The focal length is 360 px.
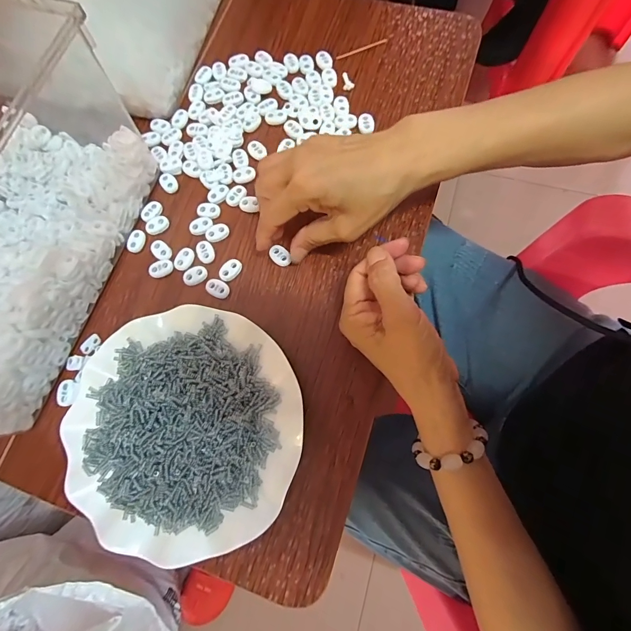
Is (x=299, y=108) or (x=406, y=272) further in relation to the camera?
(x=299, y=108)

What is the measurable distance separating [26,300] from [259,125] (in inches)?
10.28

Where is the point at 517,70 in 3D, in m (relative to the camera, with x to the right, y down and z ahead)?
(0.450, -0.544, 0.793)

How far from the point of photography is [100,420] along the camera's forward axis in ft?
0.937

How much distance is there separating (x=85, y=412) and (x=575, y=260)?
0.504 meters

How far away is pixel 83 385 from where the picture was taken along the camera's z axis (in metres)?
0.293

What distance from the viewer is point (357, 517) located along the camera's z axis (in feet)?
1.260

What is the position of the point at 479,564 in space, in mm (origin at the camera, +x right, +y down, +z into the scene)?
(110, 167, 239)

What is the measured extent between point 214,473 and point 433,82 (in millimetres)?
423

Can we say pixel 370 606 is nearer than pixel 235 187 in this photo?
No

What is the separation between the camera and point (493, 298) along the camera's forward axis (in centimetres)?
41.9

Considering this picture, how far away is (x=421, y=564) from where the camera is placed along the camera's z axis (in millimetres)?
373

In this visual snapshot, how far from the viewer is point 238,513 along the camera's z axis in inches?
10.24

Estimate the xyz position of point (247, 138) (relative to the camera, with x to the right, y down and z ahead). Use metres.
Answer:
(-0.069, -0.179, 0.360)

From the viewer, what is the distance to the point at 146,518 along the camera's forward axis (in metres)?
0.264

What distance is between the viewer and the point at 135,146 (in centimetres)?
31.9

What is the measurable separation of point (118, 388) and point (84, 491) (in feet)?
0.257

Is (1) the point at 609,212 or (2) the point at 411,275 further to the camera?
(1) the point at 609,212

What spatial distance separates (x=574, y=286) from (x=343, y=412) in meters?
0.348

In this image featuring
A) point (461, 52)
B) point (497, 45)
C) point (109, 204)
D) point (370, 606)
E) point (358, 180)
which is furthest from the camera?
point (370, 606)

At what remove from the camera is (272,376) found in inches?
11.21

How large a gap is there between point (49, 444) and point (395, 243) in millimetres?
338

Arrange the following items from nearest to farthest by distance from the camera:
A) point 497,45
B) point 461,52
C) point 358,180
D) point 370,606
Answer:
point 358,180 → point 461,52 → point 497,45 → point 370,606
